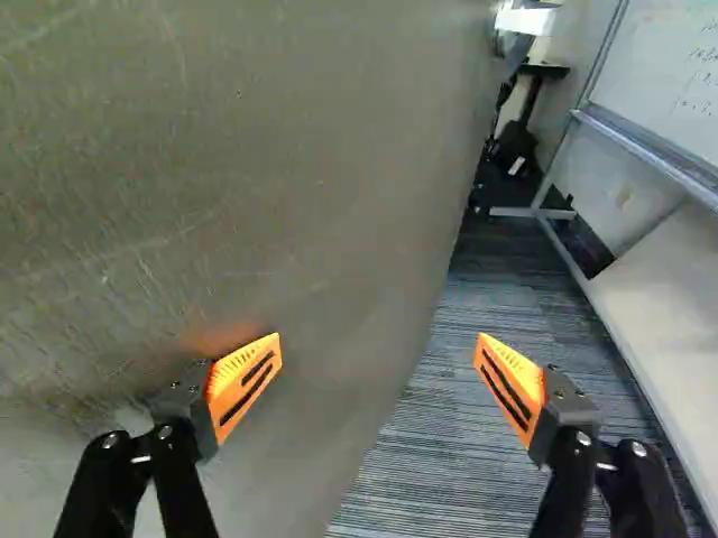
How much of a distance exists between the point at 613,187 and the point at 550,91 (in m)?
1.196

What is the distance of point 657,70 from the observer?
2.947 feet

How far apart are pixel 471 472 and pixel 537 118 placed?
8.803 ft

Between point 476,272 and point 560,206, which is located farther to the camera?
point 560,206

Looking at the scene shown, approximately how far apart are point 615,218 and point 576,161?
0.570 meters

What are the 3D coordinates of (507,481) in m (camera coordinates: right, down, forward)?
(0.415, 0.607, 0.790)

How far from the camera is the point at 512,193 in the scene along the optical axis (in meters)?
2.062

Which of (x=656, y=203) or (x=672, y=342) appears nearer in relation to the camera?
(x=672, y=342)

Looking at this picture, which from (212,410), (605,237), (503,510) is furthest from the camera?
(605,237)

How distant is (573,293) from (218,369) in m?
1.623

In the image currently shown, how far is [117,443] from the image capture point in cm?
10.1

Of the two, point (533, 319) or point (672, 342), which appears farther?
point (533, 319)

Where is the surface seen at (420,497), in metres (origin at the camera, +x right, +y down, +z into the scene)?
(0.147, 0.630, 0.764)

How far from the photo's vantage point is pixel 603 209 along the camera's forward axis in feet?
4.927

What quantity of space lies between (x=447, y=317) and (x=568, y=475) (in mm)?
1169

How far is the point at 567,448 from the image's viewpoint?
98 mm

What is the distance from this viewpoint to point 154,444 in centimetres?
9.8

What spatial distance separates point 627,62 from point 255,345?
5.519 ft

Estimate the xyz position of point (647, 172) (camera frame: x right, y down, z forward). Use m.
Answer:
(1.295, -0.497, 1.209)

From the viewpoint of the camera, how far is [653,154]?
887 mm

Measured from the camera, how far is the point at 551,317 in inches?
48.08

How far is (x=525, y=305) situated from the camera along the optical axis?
50.03 inches

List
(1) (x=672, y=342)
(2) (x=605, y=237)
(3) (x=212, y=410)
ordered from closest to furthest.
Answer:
(3) (x=212, y=410) < (1) (x=672, y=342) < (2) (x=605, y=237)
